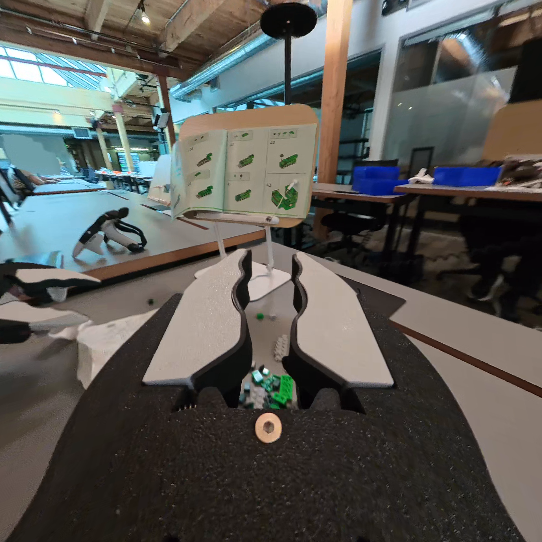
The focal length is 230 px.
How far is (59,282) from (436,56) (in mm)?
4397

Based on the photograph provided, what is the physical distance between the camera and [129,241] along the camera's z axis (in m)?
0.642

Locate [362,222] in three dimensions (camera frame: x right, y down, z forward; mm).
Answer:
(938, -497, 2322)

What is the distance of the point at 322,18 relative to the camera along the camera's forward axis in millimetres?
3550

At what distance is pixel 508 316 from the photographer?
1492mm

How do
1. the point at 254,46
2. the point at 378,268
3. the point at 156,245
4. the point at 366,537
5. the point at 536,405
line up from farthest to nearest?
1. the point at 254,46
2. the point at 378,268
3. the point at 156,245
4. the point at 536,405
5. the point at 366,537

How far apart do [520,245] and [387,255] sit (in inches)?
33.93

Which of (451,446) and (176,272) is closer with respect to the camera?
(451,446)

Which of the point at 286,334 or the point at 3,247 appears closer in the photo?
the point at 286,334

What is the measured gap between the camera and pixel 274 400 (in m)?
0.276

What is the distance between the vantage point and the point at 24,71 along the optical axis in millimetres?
4412

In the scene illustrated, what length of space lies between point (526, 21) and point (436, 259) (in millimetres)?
2563

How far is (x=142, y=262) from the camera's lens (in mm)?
606

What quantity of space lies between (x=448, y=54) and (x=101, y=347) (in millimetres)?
4398

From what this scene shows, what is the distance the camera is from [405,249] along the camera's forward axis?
2.783m

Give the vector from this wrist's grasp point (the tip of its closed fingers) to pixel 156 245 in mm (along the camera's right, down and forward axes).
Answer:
(-354, -70, 558)

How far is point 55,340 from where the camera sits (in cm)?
39.3

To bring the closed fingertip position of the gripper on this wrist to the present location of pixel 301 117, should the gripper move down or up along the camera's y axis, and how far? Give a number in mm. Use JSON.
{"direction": "up", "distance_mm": 289}

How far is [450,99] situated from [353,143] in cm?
140.5

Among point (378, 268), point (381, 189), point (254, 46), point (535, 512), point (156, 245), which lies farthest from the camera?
point (254, 46)

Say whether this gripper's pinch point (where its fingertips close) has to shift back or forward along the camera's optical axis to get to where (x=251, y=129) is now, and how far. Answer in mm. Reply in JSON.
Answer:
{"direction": "forward", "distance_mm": 333}

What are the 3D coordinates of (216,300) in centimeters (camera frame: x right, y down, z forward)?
(-2.2, 1.1, 8.9)

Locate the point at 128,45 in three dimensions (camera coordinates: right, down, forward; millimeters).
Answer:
(-2902, -4596, 4643)

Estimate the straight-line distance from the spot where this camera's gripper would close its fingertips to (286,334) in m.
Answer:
0.285

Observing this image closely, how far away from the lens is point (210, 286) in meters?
0.097

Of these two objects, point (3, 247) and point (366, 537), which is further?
point (3, 247)

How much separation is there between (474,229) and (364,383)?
1750 millimetres
